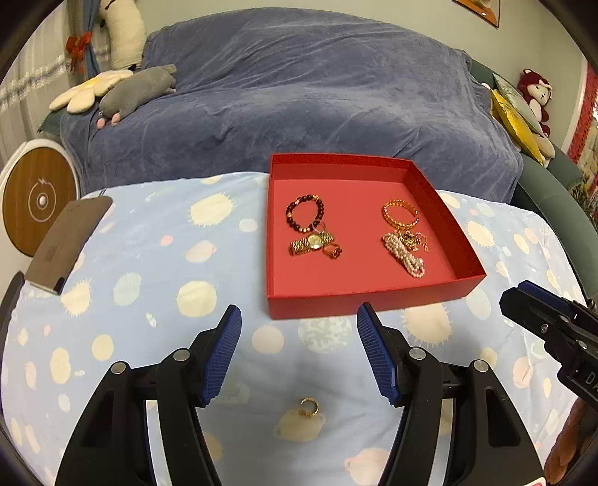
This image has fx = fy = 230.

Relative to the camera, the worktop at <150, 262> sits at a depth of 9.8 inches.
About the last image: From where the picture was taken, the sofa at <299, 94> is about 28.7 inches away.
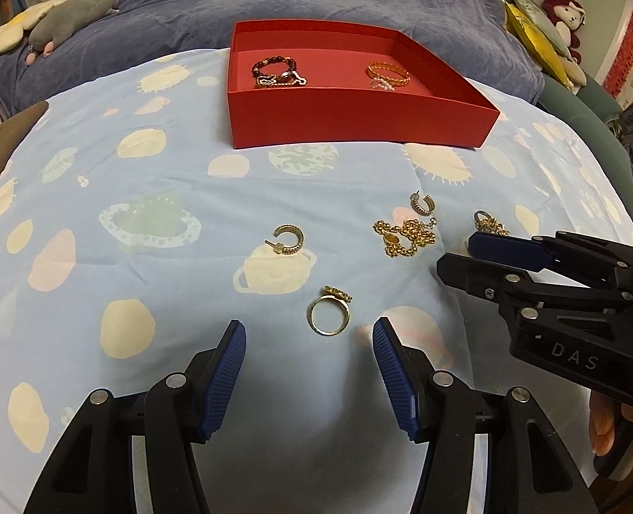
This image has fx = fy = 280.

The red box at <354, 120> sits 7.6 inches from the camera.
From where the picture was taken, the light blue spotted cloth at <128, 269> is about 5.2 inches away.
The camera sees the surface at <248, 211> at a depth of 6.4 inches.
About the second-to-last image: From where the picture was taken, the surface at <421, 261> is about 10.1 inches away.
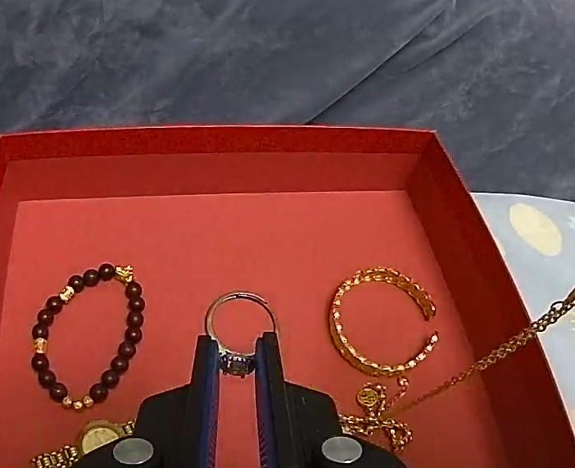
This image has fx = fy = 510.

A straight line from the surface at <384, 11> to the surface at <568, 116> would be 15.9 inches long.
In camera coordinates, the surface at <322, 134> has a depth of 10.5 inches.
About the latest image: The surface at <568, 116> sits 31.1 inches from the camera.
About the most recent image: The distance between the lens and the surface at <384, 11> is 25.4 inches.
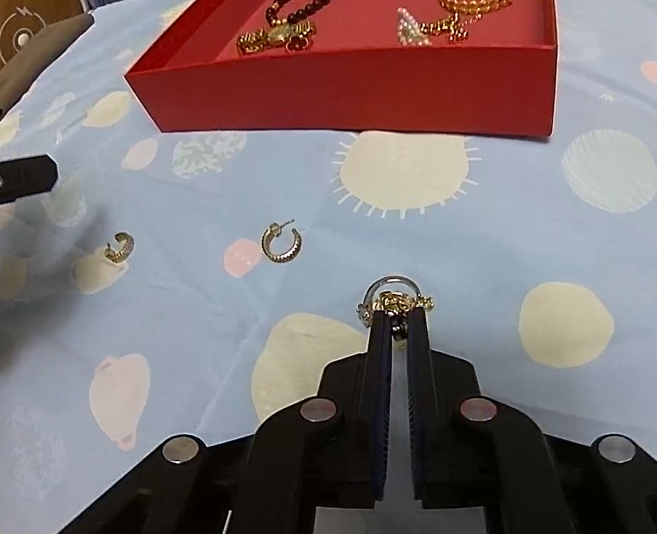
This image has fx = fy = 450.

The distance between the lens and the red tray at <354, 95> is 7.7 inches.
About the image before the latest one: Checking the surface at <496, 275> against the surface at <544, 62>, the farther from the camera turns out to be the surface at <544, 62>.
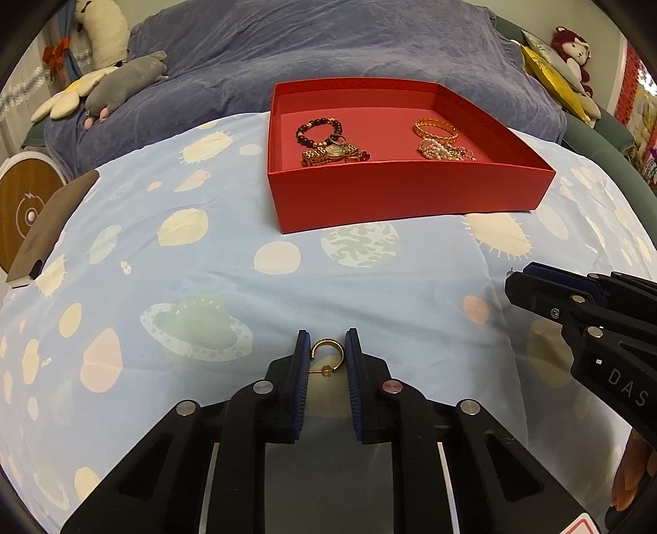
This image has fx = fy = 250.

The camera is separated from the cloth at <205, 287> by 5.7 inches.
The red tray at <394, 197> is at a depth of 6.2 inches.
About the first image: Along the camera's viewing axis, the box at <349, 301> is 7.8 inches out.
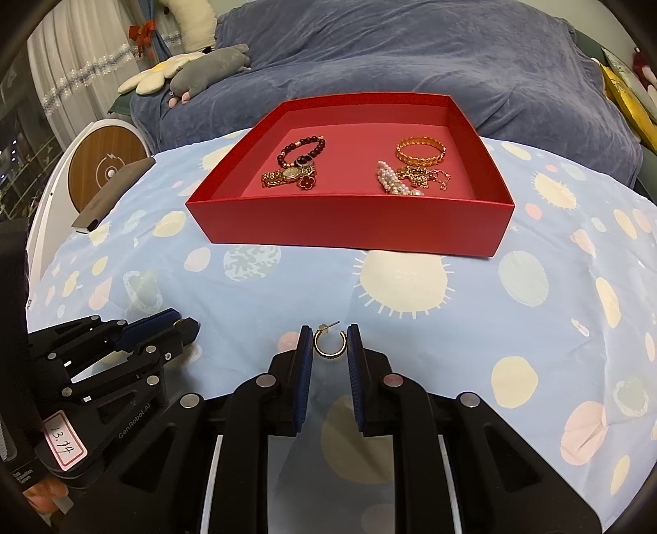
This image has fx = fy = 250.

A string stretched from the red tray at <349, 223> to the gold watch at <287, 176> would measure 4.8 inches.
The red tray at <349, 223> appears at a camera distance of 6.4 inches.
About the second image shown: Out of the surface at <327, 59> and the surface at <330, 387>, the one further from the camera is the surface at <327, 59>.
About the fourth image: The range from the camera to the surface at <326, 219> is 7.7 inches.
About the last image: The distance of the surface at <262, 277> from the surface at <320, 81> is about 28.9 inches.
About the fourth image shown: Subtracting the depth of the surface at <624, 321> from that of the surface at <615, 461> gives -2.9 inches.
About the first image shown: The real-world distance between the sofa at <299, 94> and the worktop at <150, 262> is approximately 31.4 inches.
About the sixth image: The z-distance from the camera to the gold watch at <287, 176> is 9.8 inches.
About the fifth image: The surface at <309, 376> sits 4.6 inches from the camera.
